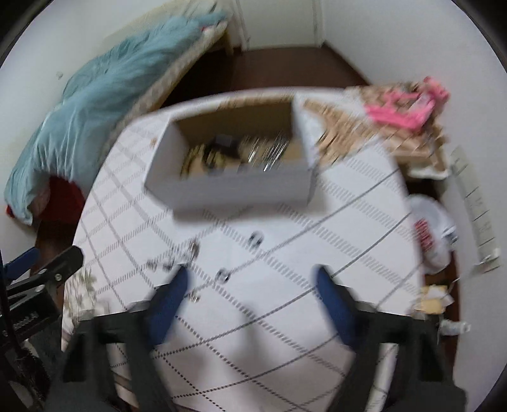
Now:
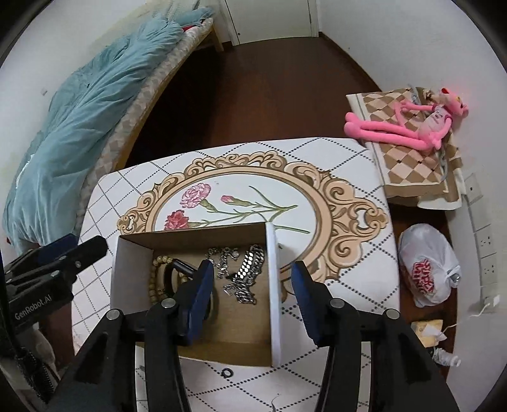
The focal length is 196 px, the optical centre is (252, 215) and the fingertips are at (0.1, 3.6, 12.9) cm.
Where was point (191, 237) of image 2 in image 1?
[226, 121]
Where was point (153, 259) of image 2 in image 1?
[187, 155]
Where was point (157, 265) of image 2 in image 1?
[191, 158]
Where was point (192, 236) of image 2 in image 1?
[227, 119]
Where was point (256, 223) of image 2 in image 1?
[283, 103]
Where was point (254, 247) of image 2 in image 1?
[281, 134]
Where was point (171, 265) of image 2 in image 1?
[210, 145]
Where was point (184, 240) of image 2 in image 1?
[219, 125]
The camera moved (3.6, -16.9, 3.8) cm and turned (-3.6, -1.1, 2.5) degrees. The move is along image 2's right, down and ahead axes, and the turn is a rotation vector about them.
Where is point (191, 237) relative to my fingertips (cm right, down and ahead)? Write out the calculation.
Same point in image 1: (226, 121)
Lens distortion: too large to triangulate
Estimated depth ≈ 19.3 cm
Right of the camera ≈ -6.2 cm
Down from the camera ≈ 2.2 cm
Offset = (right, down, depth) − fingertips = (-6.2, 2.2, 19.3) − (0.1, 3.6, 12.9) = (-6.3, -1.4, 6.4) cm
Is that point where the fingertips would close? no
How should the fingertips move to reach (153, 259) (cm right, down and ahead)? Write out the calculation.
Same point in image 1: (187, 155)
Lens distortion: too large to triangulate
Estimated depth ≈ 23.9 cm
Right of the camera ≈ -13.6 cm
Down from the camera ≈ 6.0 cm
Offset = (right, down, depth) − fingertips = (-13.6, 6.0, 23.9) − (0.1, 3.6, 12.9) = (-13.7, 2.4, 11.0) cm
Is that point where the fingertips would close? no
